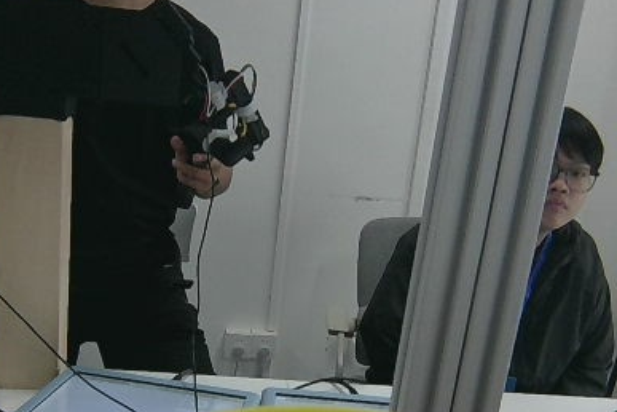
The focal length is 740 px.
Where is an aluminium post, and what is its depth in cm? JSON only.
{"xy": [517, 150], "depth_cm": 41.5}
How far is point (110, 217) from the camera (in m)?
1.350
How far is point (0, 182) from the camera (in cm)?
100.2
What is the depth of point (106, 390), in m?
1.049
